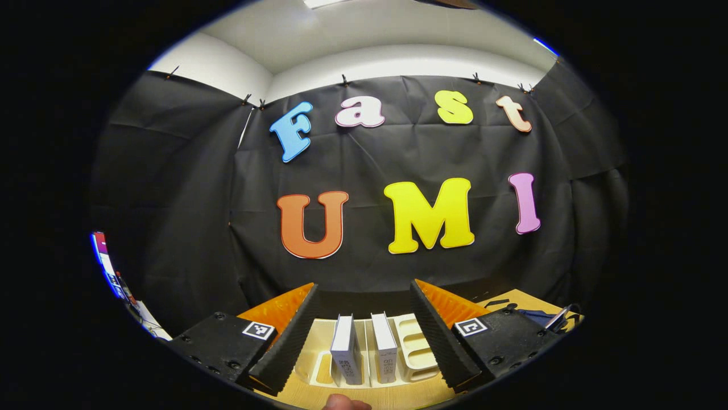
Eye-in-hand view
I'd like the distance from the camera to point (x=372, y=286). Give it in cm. Maybe 61.2 centimeters.
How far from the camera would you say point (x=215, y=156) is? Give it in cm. It's about 64.8 centimeters away.
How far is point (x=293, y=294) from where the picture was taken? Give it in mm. Around 122 millimeters.
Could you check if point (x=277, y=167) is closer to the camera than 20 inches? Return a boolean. false
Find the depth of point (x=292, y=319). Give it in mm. It's about 84 millimeters away.
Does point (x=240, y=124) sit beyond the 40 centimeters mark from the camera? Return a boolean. true
